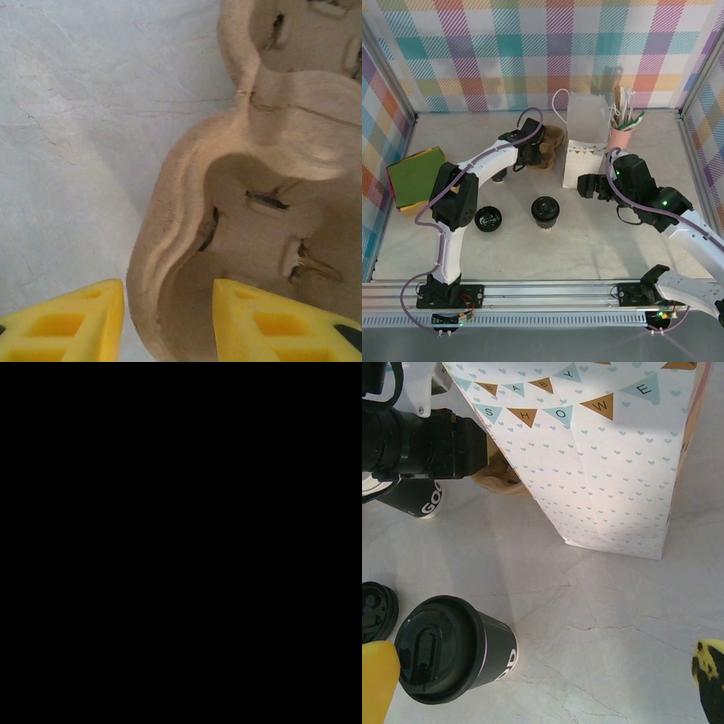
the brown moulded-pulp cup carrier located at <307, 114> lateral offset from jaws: right by 49 mm
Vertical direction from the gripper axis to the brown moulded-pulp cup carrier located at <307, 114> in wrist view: up
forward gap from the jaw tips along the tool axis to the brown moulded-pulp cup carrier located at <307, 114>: 37 mm
